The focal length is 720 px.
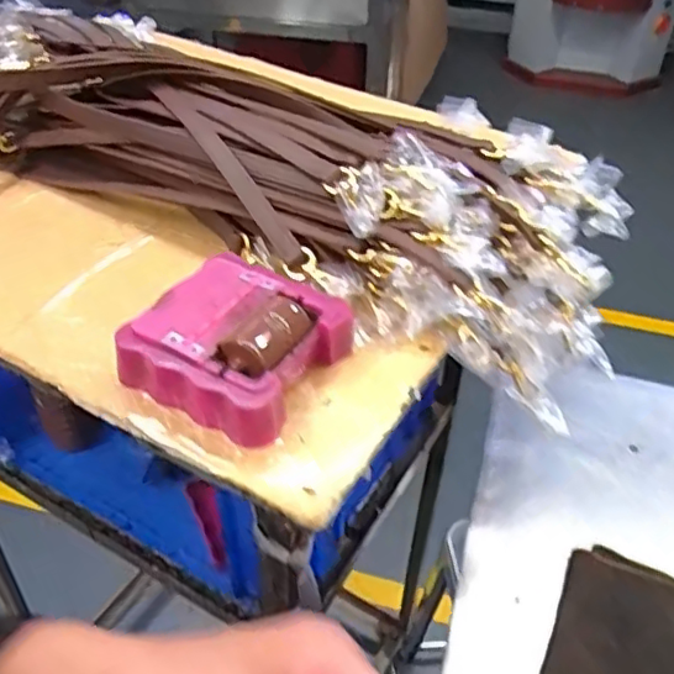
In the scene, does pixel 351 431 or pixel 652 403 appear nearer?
pixel 351 431

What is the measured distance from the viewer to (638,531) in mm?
636

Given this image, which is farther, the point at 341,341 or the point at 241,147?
the point at 241,147

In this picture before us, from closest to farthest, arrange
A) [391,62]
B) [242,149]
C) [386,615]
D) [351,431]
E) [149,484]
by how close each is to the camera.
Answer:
1. [351,431]
2. [242,149]
3. [149,484]
4. [386,615]
5. [391,62]

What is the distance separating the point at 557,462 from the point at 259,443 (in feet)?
1.27

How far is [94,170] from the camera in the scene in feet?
1.96

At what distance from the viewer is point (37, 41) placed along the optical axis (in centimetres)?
64.8

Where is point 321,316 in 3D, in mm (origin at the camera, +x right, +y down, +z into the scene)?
(-9, -12, 435)

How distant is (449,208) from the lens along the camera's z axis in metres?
0.49

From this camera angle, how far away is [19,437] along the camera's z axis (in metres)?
0.84

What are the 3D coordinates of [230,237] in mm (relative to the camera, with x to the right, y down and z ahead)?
(-79, -74, 533)

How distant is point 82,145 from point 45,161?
0.04 m

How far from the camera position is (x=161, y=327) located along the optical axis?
41.9 centimetres

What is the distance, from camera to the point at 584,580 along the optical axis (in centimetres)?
57.5

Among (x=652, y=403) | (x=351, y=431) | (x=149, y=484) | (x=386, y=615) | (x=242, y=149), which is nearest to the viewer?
(x=351, y=431)

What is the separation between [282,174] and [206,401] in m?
0.19

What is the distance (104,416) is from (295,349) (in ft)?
0.39

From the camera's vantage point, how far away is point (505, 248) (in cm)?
50.9

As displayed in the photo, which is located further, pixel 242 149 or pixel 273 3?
pixel 273 3

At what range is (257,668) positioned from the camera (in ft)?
0.80

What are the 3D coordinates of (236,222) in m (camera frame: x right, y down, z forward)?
(-0.073, -0.083, 0.523)

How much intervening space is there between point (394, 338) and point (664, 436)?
14.93 inches

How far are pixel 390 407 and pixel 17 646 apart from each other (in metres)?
0.23
